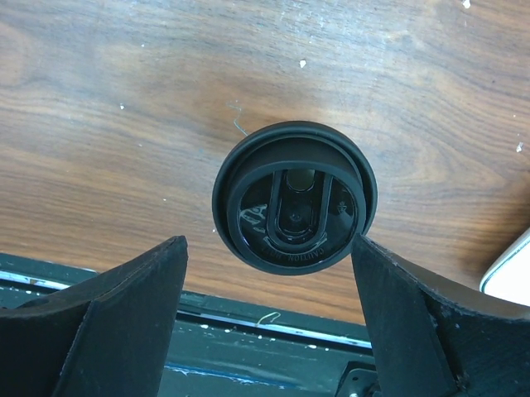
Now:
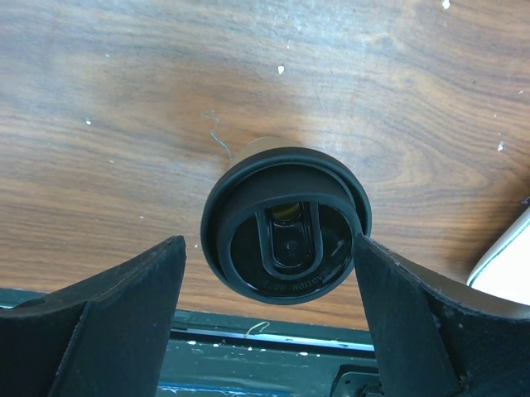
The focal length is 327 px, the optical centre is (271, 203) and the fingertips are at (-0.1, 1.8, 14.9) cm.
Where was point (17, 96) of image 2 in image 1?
[61, 81]
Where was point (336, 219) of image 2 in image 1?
[342, 193]
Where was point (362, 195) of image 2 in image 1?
[370, 175]
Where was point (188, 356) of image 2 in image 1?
[200, 339]
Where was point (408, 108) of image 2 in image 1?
[426, 105]
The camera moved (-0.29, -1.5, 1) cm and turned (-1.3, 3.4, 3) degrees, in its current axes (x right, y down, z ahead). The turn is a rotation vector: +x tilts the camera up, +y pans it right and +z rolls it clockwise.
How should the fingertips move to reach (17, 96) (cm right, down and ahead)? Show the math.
In image 1: (61, 81)
Lens distortion: small
Without the rotation = (61, 81) rotated by (1.3, -3.4, -3) degrees = (24, 79)
Disparity in y = 79 - 96 = -17 px
Pixels from centre = 79 - 203 = -124 px
Depth = (focal length * move down - pixels from centre * move ahead) / disparity = (327 * (-1.5) - (-124) * 1) / (-17) = (-490.5 - (-124)) / (-17) = -366.5 / (-17) = 21.6 cm
Right of the camera ~ -17.1 cm
Down from the camera ~ -7.2 cm
Offset = (right, down, depth) - fingertips = (-17.1, -7.2, 21.6) - (-0.1, 1.8, 14.9) = (-17.0, -9.0, 6.7) cm
Between the fingers? no
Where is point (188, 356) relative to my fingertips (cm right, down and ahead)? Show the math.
In image 1: (200, 339)
Lens distortion: small
Without the rotation = (200, 339) rotated by (1.3, -3.4, -3) degrees = (187, 336)
Disparity in y = 336 - 356 = -20 px
Pixels from centre = 336 - 203 = 133 px
Depth = (focal length * move down - pixels from centre * move ahead) / disparity = (327 * (-1.5) - 133 * 1) / (-20) = (-490.5 - 133) / (-20) = -623.5 / (-20) = 31.2 cm
Right of the camera ~ -8.0 cm
Down from the camera ~ 14.7 cm
Offset = (right, down, depth) - fingertips = (-8.0, 14.7, 31.2) - (-0.1, 1.8, 14.9) = (-7.9, 12.9, 16.3) cm
Between the fingers? no
